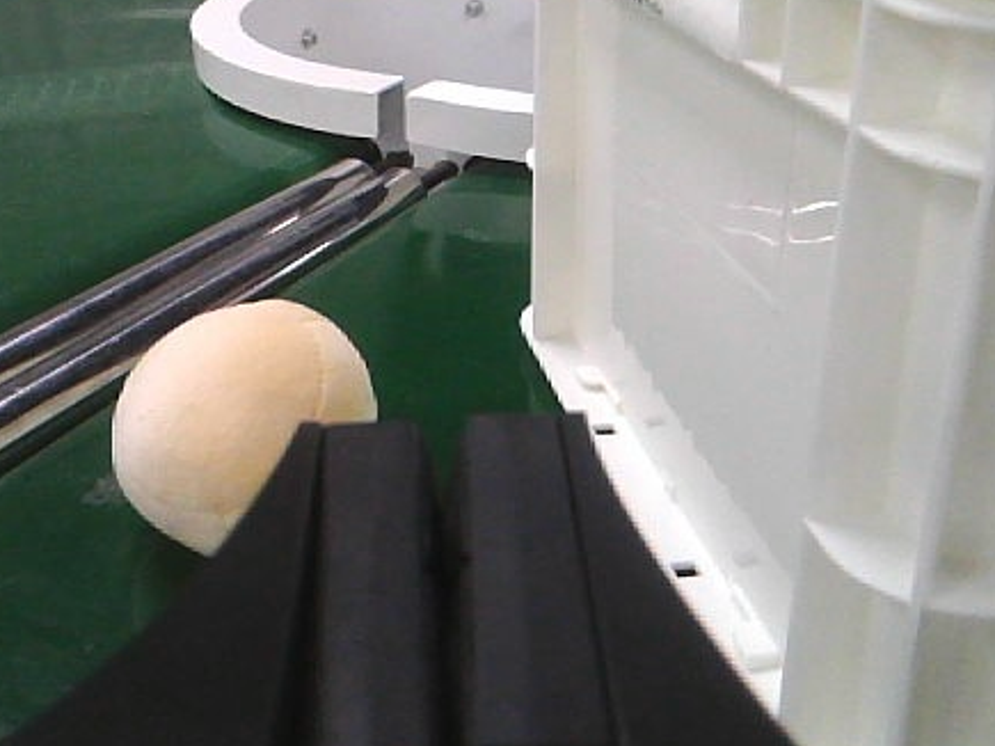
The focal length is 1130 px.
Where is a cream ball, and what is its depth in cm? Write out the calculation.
Pixel: (245, 417)
Endpoints: (124, 497), (335, 325)
Span in pixels = √((335 − 124)² + (497 − 325)²) = 272 px
Physical span ≈ 8.2 cm
Depth = focal length × physical span / span in pixels = 1130 × 8.2 / 272 = 34.1 cm
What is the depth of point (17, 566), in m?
0.36
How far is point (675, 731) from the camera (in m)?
0.07
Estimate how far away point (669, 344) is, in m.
0.38
